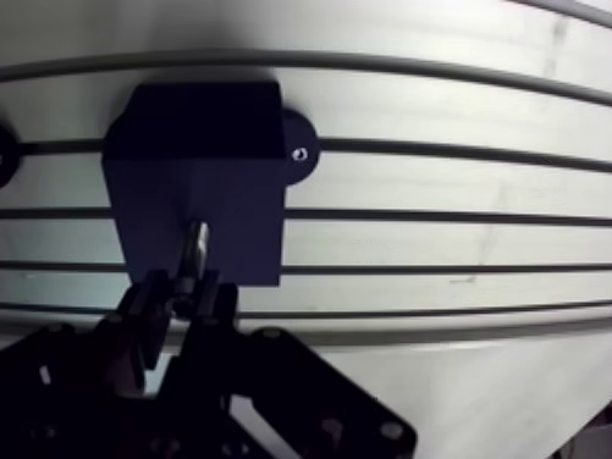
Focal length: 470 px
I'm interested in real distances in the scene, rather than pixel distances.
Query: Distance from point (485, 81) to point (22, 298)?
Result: About 0.364 m, straight-line.
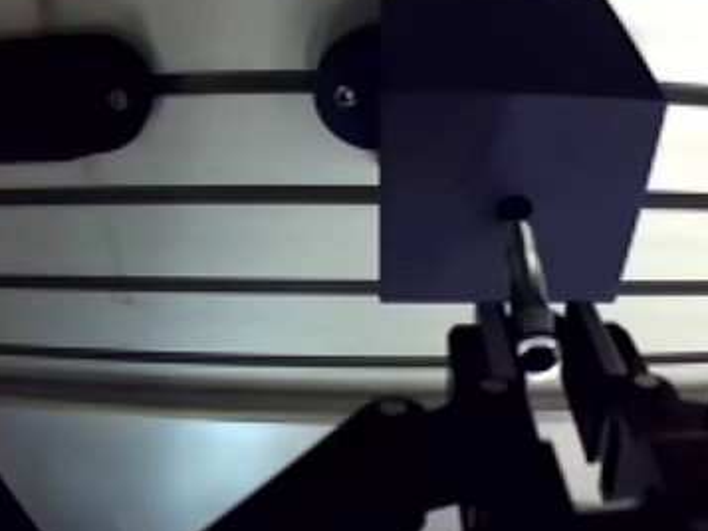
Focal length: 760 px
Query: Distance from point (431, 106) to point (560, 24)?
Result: About 0.058 m, straight-line.
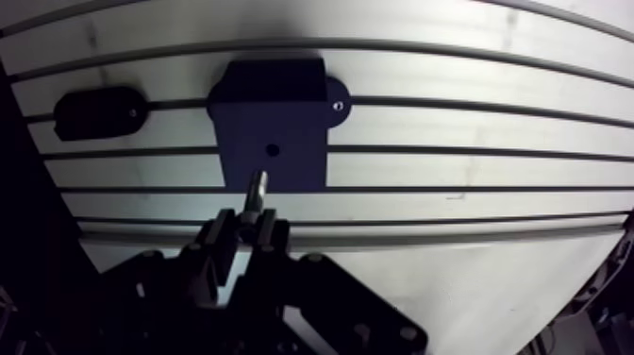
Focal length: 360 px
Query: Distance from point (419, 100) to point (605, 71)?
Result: About 0.205 m, straight-line.
